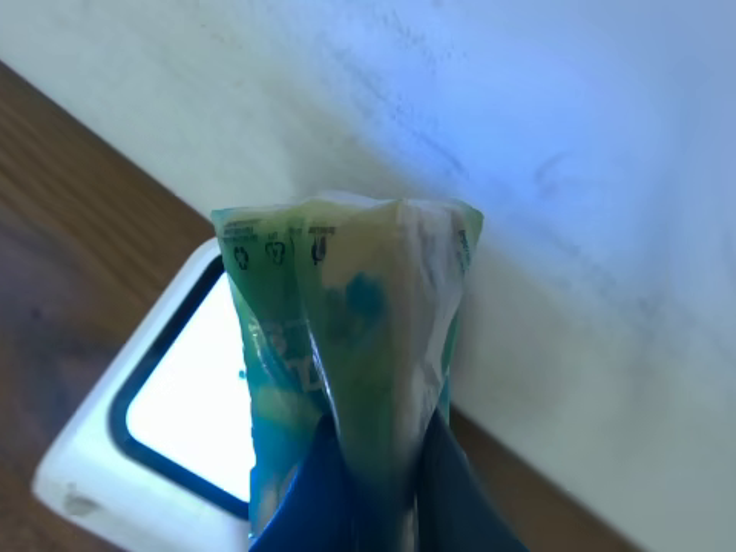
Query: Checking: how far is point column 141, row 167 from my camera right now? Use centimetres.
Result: 28.7 cm
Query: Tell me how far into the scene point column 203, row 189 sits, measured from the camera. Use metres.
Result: 0.274 m
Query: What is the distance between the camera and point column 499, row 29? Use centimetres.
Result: 15.4 cm
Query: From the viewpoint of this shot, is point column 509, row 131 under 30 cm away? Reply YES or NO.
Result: YES
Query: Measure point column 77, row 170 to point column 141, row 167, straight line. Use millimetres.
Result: 33 mm
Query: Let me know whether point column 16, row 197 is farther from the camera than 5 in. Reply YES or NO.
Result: YES
